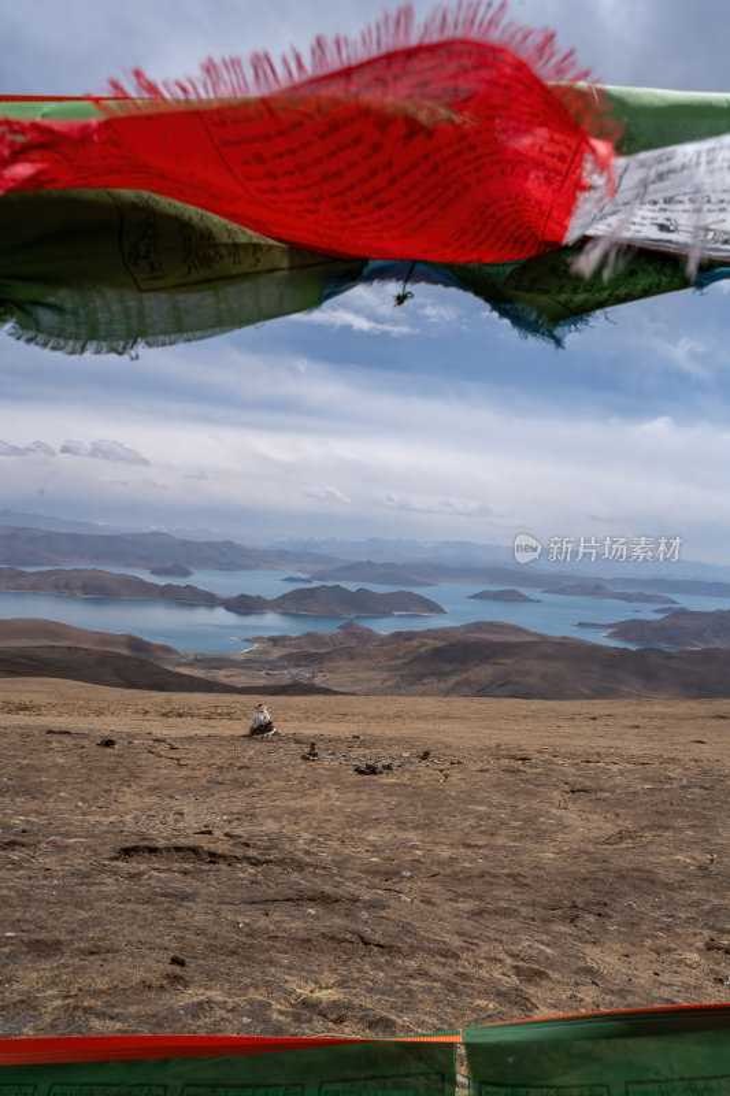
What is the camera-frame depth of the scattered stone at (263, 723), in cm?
760.9
